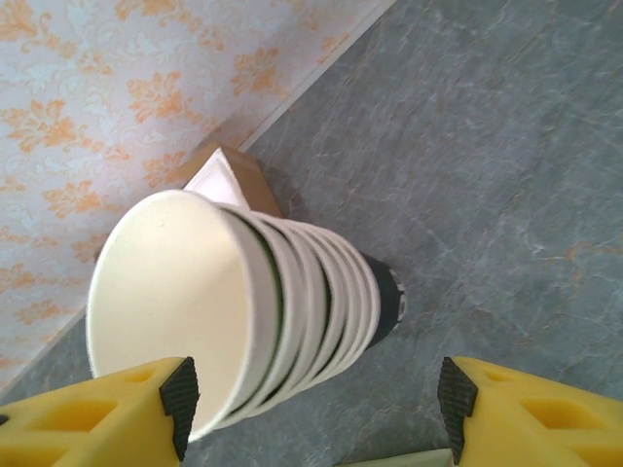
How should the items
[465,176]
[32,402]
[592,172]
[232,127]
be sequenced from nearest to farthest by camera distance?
[32,402] < [592,172] < [465,176] < [232,127]

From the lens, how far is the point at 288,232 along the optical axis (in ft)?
0.525

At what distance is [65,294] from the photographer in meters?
0.499

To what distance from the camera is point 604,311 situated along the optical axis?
0.783ft

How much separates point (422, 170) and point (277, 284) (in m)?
0.211

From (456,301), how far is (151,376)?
24.8cm

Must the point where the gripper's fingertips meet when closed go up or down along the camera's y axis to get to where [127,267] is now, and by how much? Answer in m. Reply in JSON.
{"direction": "up", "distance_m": 0.019}

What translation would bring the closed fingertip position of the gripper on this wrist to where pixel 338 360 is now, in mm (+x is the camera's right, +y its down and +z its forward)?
(11, 27, 89)

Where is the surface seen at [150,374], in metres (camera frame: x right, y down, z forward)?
(-0.035, 0.030, 0.080)

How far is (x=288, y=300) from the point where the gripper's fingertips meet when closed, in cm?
4.4

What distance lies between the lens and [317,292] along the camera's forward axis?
0.156 metres

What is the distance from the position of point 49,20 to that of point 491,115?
1.056ft

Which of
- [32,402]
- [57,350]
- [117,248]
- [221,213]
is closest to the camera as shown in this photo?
[32,402]

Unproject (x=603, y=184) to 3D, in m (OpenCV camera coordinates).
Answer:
(0.190, -0.030, 0.249)

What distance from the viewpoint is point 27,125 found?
305mm

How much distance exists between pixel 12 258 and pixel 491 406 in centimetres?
49.3

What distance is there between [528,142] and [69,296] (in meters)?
0.558

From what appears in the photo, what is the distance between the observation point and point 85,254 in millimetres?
456

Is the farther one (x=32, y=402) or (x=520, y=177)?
(x=520, y=177)

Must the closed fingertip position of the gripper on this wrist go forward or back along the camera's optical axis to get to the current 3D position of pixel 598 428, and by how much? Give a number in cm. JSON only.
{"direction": "back", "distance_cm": 3.3}

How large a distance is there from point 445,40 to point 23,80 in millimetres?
329

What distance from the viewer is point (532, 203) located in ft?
0.877

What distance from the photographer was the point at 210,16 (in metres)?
0.305

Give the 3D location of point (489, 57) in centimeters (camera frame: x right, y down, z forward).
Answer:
(13.6, -13.6, 29.7)

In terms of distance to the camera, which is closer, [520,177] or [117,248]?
[117,248]

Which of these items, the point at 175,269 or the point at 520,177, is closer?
the point at 175,269

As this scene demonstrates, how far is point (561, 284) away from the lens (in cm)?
25.2
